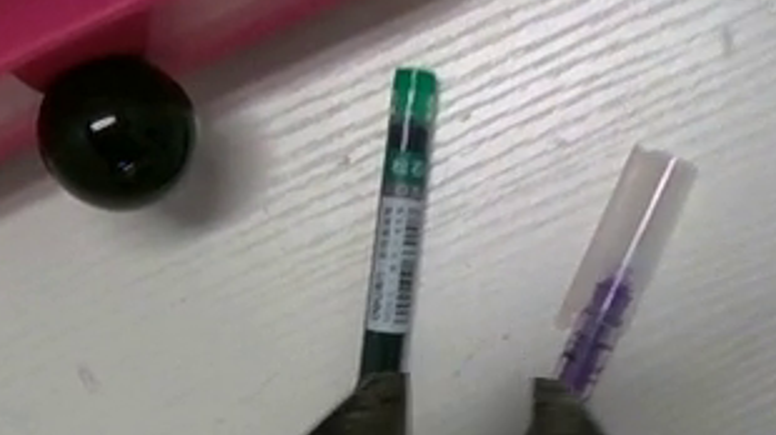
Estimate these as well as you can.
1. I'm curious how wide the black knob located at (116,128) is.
approx. 2.8 cm
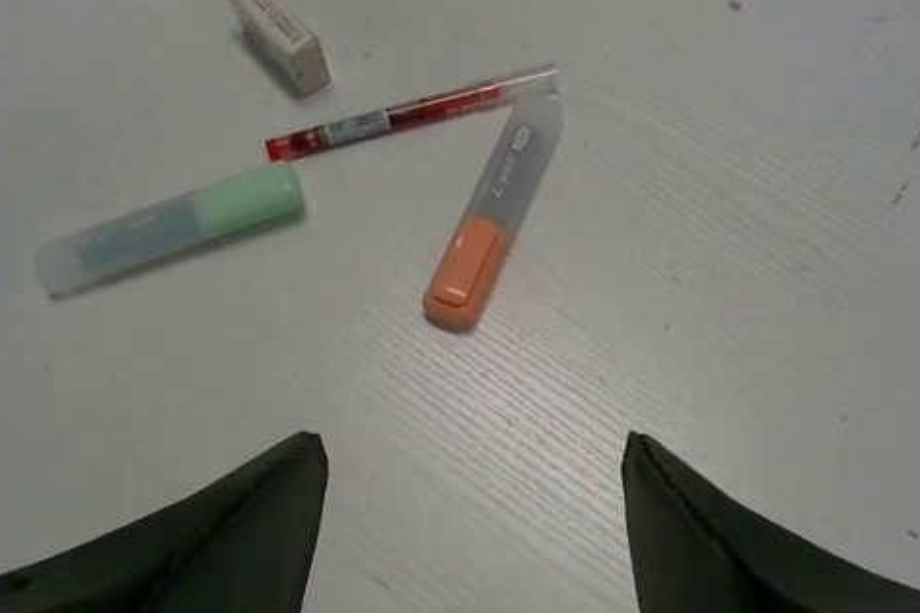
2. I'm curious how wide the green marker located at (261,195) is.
approx. 2.3 cm
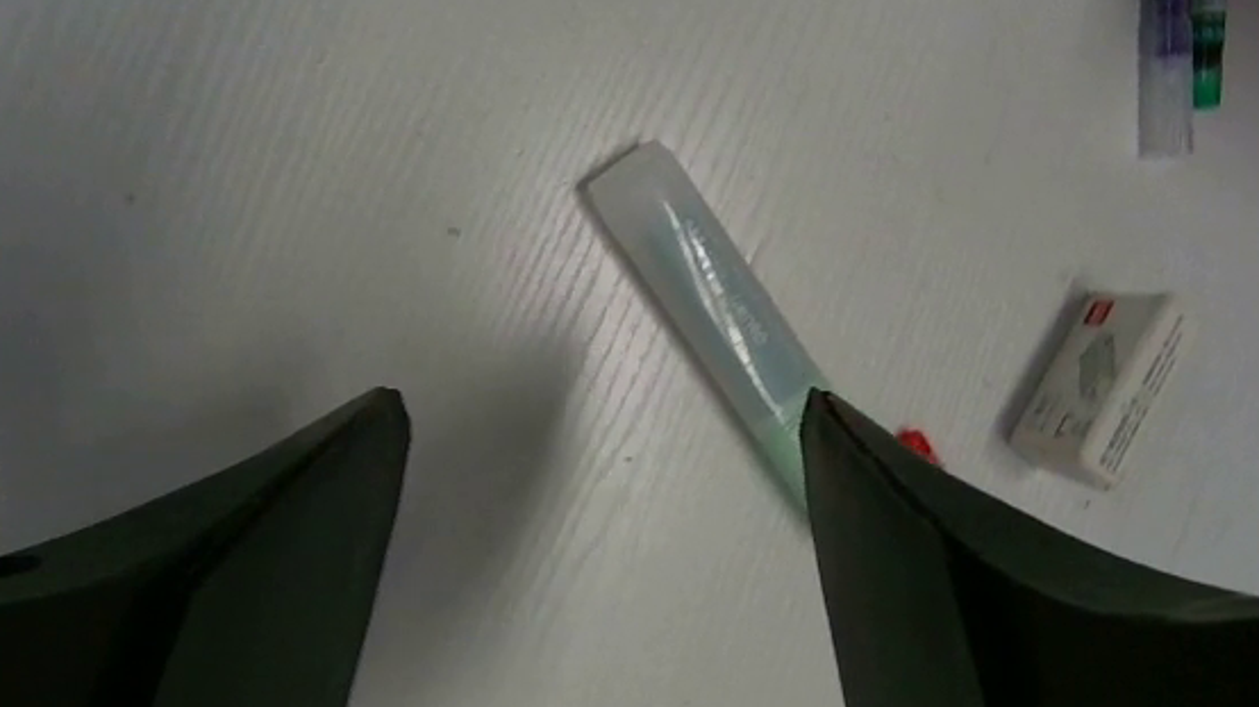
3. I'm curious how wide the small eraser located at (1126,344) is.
approx. 3.0 cm
